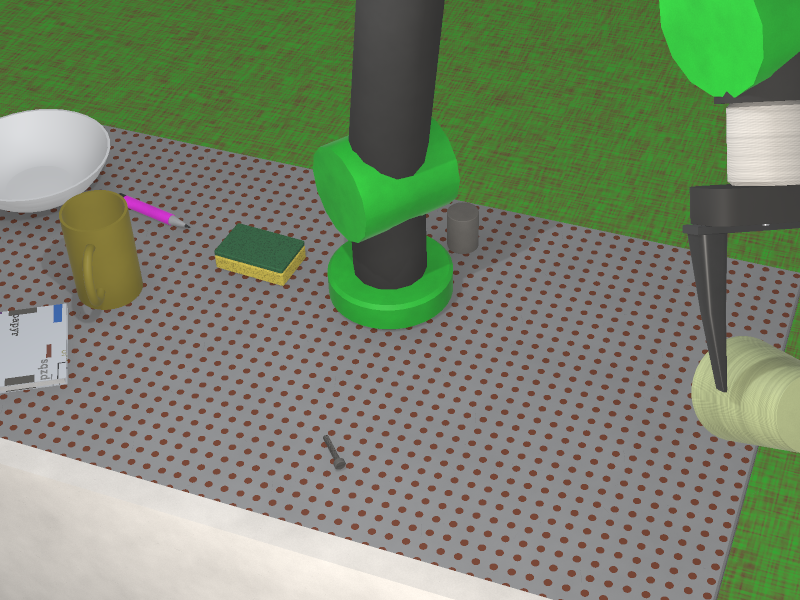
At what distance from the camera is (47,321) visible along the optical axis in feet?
5.022

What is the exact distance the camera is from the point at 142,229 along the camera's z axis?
1661 millimetres

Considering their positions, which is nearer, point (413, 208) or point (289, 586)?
point (289, 586)

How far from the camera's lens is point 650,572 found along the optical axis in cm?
126.8

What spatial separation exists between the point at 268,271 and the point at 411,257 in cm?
17.5

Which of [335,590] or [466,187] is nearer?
[335,590]

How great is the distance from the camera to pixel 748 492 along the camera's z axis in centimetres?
218.1

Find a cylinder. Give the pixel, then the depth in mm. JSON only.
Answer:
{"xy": [462, 228], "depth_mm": 1583}

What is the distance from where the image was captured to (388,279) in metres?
1.504

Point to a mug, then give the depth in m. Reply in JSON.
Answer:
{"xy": [101, 250], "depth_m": 1.502}

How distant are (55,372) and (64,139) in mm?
406

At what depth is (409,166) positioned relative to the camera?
1.405 metres

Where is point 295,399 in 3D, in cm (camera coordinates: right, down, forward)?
(-10.6, 10.1, 144.4)

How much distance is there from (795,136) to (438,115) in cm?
201.9

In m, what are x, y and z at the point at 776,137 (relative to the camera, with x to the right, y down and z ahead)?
(0.260, -0.112, 0.979)

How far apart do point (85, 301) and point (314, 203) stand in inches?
11.80

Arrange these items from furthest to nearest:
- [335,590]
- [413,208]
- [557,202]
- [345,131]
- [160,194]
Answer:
[345,131], [557,202], [160,194], [413,208], [335,590]

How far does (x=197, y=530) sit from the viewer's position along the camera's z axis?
0.901 meters

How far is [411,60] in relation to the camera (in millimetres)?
1295
